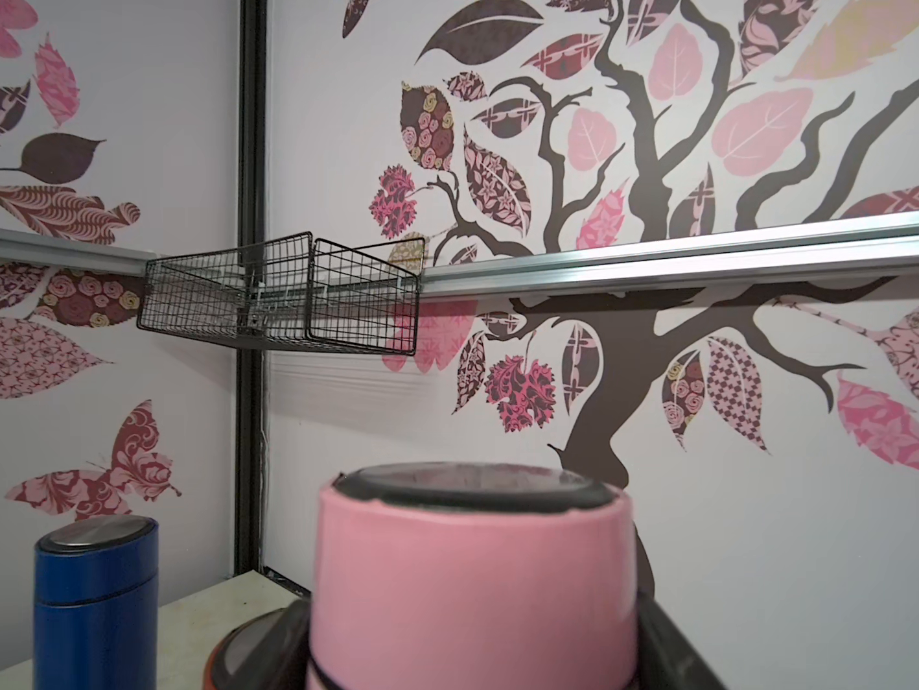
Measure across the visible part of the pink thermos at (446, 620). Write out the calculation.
Physical span ≈ 5.7 cm
Edge pixels: (310, 620), (636, 620)
Span in pixels = 636 - 310 = 326 px
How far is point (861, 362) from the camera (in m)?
0.325
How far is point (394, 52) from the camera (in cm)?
57.8
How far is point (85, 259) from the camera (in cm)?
55.1
